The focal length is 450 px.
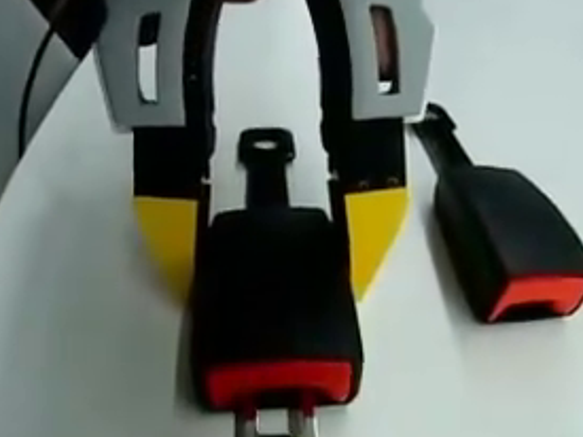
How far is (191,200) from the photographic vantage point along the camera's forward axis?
0.142 meters

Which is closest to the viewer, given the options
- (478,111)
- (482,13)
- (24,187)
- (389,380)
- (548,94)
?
(389,380)

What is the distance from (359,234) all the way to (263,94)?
0.162 meters

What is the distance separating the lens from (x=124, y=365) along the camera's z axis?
149 mm

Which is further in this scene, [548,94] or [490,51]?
[490,51]

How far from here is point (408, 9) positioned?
12.7 cm

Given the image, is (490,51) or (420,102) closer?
(420,102)

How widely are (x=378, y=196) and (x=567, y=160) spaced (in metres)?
0.186

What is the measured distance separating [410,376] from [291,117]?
0.168 m

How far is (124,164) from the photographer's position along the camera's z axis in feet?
0.766

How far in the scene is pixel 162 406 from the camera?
0.456ft

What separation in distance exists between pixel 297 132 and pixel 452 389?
162 millimetres

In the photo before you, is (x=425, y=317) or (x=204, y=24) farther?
(x=425, y=317)

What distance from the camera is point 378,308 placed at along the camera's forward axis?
16.9 centimetres

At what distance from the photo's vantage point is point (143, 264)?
0.183 metres

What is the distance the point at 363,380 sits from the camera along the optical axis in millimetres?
147

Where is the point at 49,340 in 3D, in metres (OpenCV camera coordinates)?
(-0.096, 0.045, 0.155)

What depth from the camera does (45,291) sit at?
0.173 metres

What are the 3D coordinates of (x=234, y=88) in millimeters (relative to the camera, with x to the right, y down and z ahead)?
(-37, -88, 291)

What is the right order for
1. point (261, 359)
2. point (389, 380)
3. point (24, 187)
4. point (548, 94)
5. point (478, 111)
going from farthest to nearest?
1. point (548, 94)
2. point (478, 111)
3. point (24, 187)
4. point (389, 380)
5. point (261, 359)

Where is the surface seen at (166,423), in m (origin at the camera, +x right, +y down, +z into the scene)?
(-0.042, 0.067, 0.134)

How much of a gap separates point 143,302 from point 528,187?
173mm

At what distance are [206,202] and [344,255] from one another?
0.166 ft
